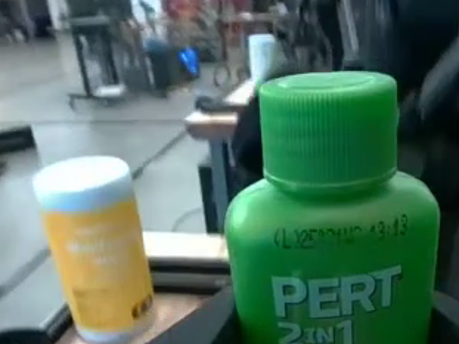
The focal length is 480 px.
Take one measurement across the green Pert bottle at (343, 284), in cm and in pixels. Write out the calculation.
Real span ≈ 3.7 cm
Edges: (233, 284), (433, 284)
Span in pixels = 433 - 233 = 200 px
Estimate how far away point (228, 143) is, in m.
1.755
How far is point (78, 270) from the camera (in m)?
0.560
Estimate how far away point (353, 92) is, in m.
0.074
